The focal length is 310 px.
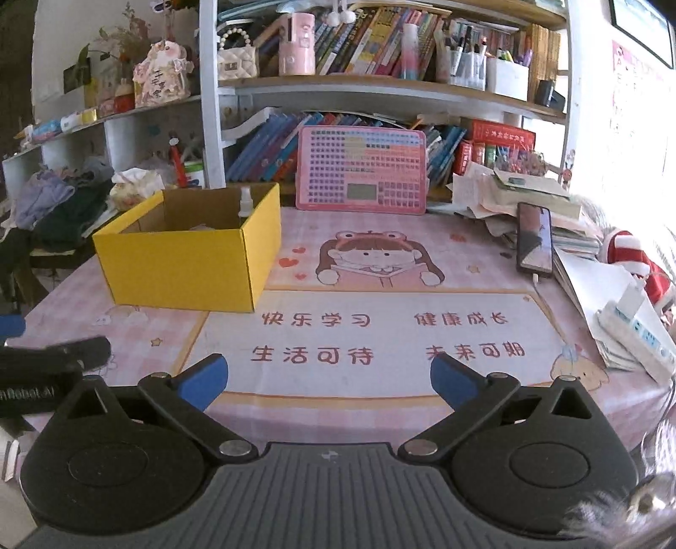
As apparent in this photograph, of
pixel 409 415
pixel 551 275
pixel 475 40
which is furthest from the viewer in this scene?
pixel 475 40

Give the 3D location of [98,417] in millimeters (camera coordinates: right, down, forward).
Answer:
(-54, 32, 55)

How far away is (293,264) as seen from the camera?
1.702 ft

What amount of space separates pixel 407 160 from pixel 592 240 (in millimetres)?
492

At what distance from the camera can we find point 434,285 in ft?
1.53

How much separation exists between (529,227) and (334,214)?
0.43 metres

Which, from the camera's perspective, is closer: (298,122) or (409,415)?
(409,415)

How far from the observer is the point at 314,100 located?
2.825ft

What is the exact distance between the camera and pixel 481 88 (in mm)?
580

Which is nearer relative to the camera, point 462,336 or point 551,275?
point 462,336

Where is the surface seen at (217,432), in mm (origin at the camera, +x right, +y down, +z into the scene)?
(-24, 33, 60)

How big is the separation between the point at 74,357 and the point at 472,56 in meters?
0.84

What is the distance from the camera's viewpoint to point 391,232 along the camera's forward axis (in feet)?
2.10

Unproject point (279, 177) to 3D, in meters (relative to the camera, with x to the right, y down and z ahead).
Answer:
(-0.131, -0.284, 0.823)

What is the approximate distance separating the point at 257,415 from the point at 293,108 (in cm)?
90.7

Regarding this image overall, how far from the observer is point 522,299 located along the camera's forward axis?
0.43m

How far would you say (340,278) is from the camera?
0.48 meters

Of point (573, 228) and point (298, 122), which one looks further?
point (298, 122)

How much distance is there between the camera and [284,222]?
678 mm

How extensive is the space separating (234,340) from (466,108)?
3.057 ft

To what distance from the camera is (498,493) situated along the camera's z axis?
3.9cm

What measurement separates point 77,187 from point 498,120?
1.30 m

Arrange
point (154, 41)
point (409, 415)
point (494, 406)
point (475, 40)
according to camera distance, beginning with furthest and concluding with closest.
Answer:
point (154, 41) > point (475, 40) > point (409, 415) > point (494, 406)
